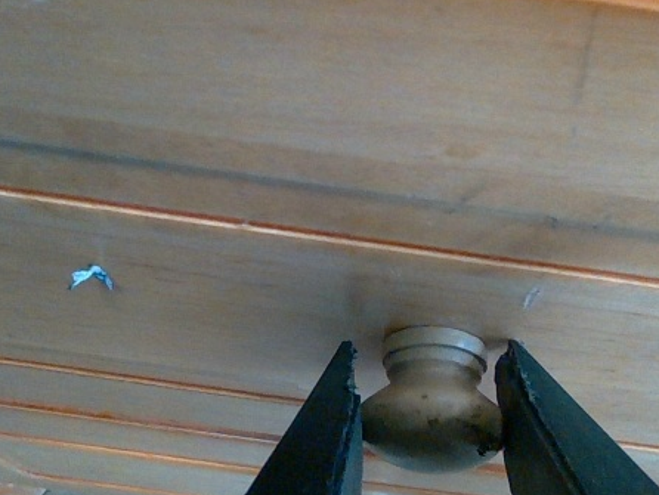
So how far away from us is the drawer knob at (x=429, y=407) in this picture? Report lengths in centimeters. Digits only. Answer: 8.5
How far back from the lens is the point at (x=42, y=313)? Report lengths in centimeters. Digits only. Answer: 10.6
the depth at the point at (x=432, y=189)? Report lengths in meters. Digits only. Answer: 0.065
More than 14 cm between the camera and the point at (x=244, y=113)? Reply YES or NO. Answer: NO
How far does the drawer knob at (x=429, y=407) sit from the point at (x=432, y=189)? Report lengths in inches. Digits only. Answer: 1.4
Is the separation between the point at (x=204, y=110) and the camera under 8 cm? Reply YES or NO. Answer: YES
